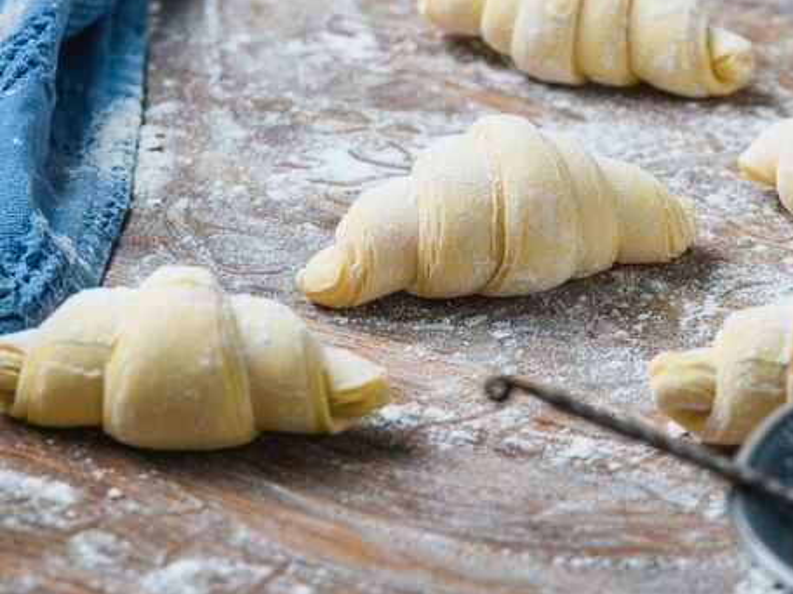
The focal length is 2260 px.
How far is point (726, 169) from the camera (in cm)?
71.1
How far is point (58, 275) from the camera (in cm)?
63.5
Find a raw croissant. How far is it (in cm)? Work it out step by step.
Pixel: (498, 219)
Edge pixels: (299, 271), (686, 198)
Span in the image = √((686 − 299)² + (271 − 198)²) = 394 px
Physical span ≈ 11.0 cm
Depth = focal length × physical span / span in the image = 2260 × 11.0 / 394 = 63.1 cm
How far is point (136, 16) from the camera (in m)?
0.803
